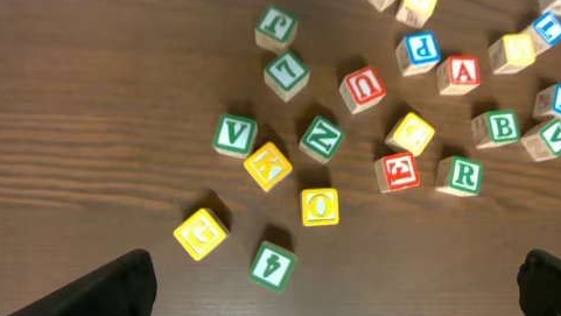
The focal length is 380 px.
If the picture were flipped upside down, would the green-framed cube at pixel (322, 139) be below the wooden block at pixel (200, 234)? yes
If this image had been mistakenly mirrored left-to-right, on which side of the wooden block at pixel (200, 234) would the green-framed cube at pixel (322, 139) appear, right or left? left
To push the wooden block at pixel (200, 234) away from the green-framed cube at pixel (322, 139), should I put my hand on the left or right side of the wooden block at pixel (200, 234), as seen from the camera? right
